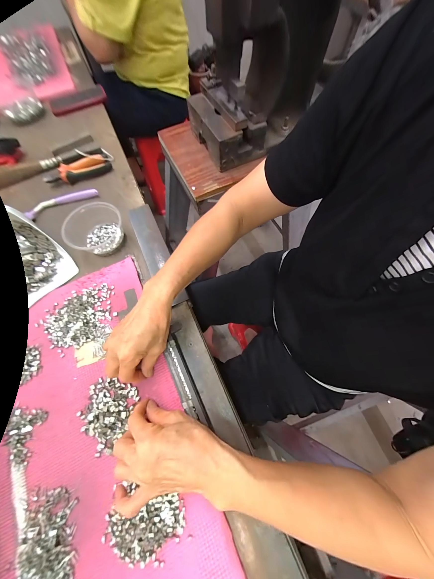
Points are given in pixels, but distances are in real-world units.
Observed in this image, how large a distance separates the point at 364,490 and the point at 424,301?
0.668 ft

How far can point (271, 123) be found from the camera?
535mm

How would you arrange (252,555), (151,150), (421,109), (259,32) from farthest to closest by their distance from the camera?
1. (151,150)
2. (259,32)
3. (252,555)
4. (421,109)

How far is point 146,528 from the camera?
0.754 ft

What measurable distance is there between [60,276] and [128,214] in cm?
18.6

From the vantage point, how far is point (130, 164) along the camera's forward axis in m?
1.135

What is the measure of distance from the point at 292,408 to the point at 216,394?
23.5 cm

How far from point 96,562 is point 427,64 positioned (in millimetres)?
566

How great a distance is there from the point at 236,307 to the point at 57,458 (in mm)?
402

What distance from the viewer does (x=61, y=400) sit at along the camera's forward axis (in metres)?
0.292

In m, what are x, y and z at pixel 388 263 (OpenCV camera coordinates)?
(0.153, -0.024, 0.174)

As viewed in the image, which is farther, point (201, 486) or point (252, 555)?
point (252, 555)

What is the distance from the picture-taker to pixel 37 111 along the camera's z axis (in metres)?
0.564

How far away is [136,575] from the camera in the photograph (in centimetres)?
22.2

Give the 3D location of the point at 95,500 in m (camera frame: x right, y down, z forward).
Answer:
(-0.156, 0.270, 0.249)

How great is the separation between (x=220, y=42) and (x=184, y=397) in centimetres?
69.4

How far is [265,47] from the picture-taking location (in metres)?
0.390

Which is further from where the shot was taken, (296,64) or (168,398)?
(296,64)

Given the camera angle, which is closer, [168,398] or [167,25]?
[168,398]

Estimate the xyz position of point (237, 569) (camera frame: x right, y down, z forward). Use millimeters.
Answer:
(23, 320, 223)

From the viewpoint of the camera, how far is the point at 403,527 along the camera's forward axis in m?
0.179

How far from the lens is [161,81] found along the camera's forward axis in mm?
770

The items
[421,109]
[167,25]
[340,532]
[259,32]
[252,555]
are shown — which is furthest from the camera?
[167,25]
